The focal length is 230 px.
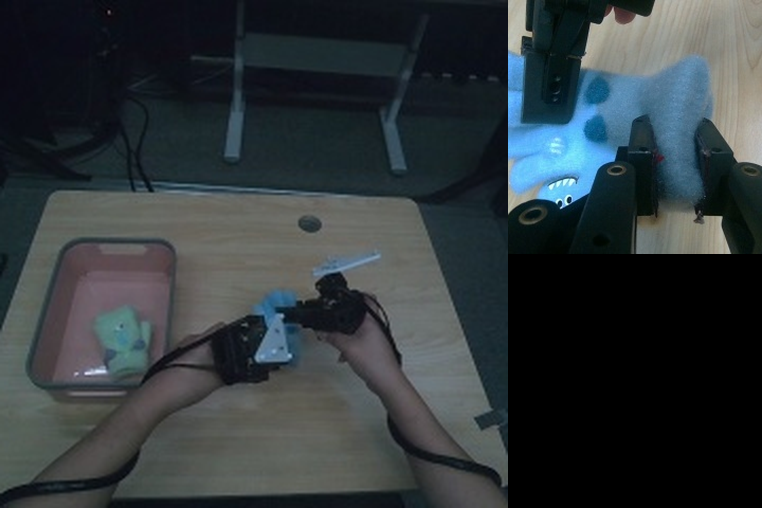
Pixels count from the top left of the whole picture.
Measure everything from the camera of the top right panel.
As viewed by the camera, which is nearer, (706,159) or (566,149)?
(706,159)

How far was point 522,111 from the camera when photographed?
0.119m

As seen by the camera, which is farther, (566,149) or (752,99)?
(752,99)

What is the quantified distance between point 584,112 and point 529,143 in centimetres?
4.4

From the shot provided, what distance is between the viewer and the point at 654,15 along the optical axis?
10.17 inches

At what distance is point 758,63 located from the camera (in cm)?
19.5

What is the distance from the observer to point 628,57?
24.8 cm

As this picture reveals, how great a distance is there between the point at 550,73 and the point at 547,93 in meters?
0.011

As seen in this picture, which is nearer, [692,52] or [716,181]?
[716,181]

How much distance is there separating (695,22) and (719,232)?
0.198 meters

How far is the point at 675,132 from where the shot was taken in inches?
3.32

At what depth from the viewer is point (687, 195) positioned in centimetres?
7.5

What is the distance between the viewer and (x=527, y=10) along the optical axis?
12.8cm

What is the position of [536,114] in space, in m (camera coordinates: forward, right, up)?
(0.117, -0.048, 0.006)

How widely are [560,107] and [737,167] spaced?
0.079 meters

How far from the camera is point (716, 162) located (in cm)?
7.2

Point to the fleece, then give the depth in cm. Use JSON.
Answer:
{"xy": [673, 106], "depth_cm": 8.9}

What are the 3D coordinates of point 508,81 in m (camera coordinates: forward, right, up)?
(0.118, -0.063, 0.023)
